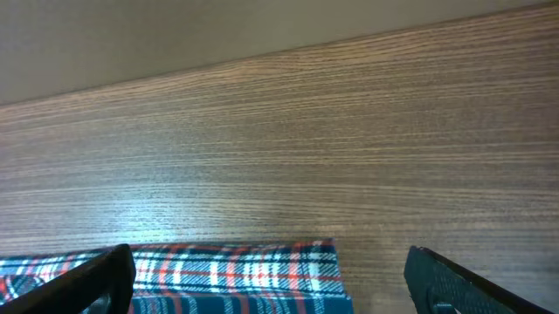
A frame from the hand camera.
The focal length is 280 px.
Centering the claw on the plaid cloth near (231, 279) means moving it 3 centimeters left and 7 centimeters down.
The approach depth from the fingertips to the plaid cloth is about 5 centimeters.
